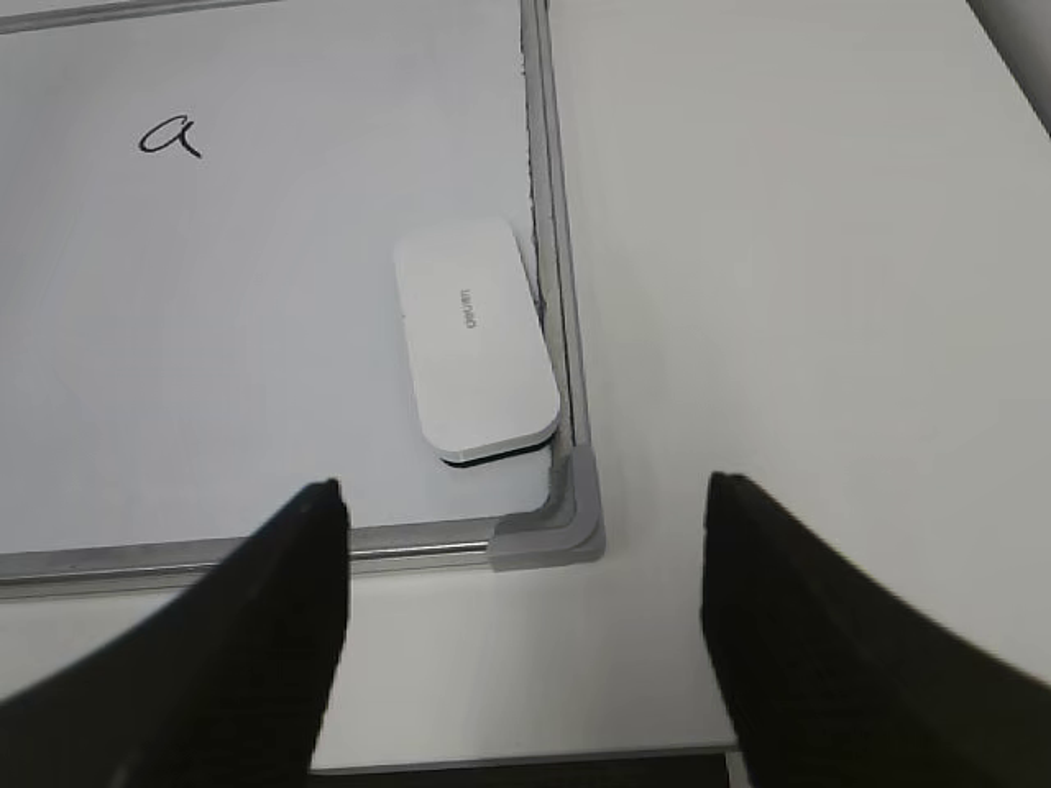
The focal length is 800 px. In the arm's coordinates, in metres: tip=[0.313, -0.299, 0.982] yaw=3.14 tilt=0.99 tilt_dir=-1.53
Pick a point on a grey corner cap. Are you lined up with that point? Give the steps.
Grey corner cap: pixel (560, 534)
Going straight down, the gripper lands at: (554, 736)
Gap right in the picture ~ 0.006 m
Gap up in the picture ~ 0.073 m
Picture right, in the arm's axes = (cos(yaw), sin(yaw)) = (cos(3.14), sin(3.14)) = (-1.000, 0.002)
Picture up, in the arm's axes = (-sin(yaw), cos(yaw)) = (-0.002, -1.000)
Move = gap right * picture right + gap up * picture up = 0.006 * (-1.000, 0.002) + 0.073 * (-0.002, -1.000) = (-0.006, -0.073) m
New position = tip + move = (0.313, -0.299) + (-0.006, -0.073) = (0.307, -0.372) m
Distance to move = sqrt((-0.006)**2 + (-0.073)**2) = 0.073 m
Lined up (within 0.02 m)? 0.073 >= 0.02, so no
